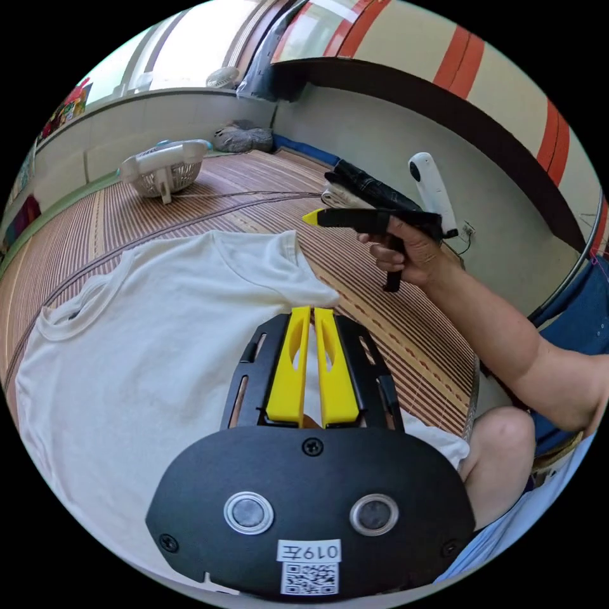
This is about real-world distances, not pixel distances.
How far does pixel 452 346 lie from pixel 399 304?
0.687 ft

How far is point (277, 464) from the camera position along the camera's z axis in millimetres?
42

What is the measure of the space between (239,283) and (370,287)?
28.8 cm

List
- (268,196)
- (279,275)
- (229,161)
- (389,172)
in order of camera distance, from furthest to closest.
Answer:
(389,172) > (229,161) > (268,196) > (279,275)

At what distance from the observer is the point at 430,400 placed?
0.285 meters

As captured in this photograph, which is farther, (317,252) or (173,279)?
(317,252)

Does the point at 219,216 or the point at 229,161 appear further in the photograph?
the point at 229,161

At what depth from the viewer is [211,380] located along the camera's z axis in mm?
198

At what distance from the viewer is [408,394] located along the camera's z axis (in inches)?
11.02

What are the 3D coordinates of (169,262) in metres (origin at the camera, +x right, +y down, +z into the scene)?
(-0.250, -0.085, 0.262)

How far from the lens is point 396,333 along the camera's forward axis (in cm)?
35.0

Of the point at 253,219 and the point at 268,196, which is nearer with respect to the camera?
the point at 253,219

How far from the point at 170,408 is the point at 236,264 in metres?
0.257

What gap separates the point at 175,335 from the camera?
20.9 cm

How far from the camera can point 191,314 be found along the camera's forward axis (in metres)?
0.233

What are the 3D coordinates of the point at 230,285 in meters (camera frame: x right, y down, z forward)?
(-0.129, -0.042, 0.283)

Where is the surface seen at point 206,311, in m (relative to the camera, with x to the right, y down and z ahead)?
(-0.151, 0.003, 0.244)

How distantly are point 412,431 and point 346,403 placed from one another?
0.288m

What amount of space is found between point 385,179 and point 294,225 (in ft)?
3.996

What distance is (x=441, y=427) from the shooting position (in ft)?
0.841

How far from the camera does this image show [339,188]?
1.841 ft

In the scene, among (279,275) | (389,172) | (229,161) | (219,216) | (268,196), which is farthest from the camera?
(389,172)

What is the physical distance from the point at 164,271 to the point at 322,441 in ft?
1.122
